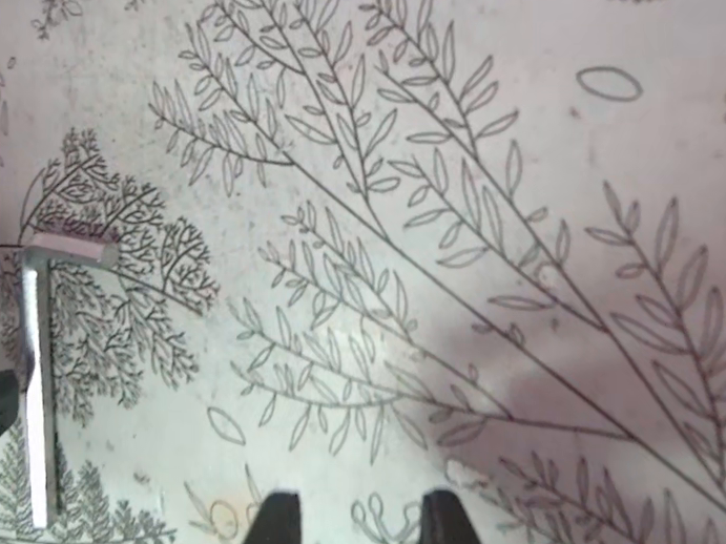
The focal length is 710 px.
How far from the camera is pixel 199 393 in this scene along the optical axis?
14.0cm

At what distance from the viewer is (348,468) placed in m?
0.126

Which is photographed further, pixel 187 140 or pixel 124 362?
pixel 124 362

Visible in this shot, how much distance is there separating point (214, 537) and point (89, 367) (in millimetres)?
42

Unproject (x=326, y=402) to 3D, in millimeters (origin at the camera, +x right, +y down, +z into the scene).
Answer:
(-6, 20, 125)

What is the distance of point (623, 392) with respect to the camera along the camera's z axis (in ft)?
0.326

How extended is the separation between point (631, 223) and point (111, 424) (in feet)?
0.369

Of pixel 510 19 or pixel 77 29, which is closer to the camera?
pixel 510 19

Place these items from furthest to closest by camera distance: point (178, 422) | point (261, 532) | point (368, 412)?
point (178, 422) > point (368, 412) > point (261, 532)

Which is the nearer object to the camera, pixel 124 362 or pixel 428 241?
pixel 428 241

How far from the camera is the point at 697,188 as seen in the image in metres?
0.088

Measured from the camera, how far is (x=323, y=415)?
0.414 ft

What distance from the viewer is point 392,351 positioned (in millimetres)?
116

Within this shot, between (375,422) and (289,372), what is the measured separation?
17mm

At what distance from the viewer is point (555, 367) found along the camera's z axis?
0.103m

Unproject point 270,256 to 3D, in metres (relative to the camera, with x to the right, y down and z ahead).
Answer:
(-0.016, -0.003, 0.124)

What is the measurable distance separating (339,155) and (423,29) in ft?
0.078

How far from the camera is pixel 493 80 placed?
97 millimetres

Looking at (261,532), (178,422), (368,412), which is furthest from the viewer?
(178,422)

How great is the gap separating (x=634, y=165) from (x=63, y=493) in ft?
0.462

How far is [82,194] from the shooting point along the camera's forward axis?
144 millimetres

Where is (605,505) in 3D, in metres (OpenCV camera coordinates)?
(0.034, 0.029, 0.105)
